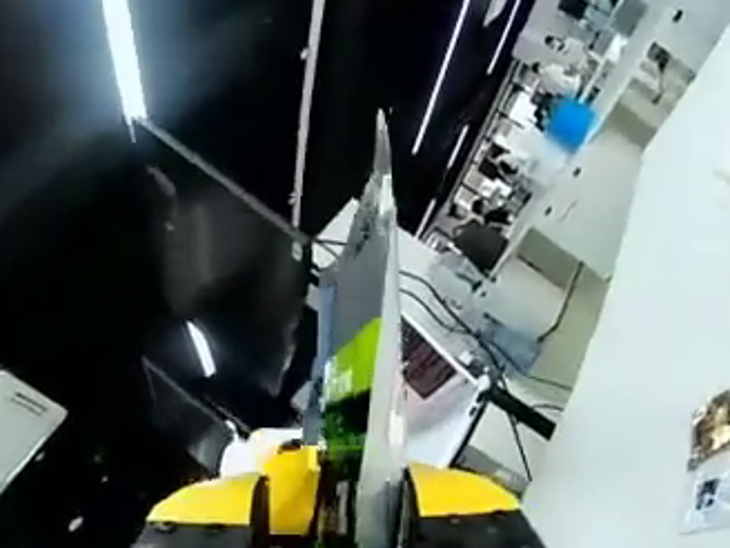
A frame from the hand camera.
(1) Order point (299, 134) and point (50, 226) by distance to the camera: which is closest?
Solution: point (50, 226)
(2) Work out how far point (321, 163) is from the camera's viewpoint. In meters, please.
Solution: 4.18
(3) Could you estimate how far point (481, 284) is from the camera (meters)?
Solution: 3.82
